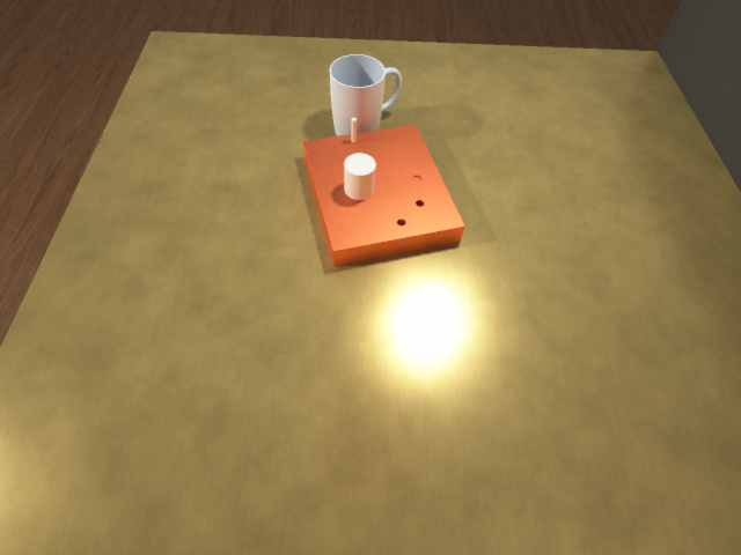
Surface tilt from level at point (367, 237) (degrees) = 1
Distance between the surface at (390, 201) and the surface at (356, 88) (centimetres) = 17
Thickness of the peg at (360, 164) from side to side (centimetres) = 4
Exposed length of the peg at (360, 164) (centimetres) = 5
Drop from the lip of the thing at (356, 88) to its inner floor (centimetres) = 10
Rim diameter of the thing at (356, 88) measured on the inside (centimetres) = 8
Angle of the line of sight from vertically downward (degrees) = 33
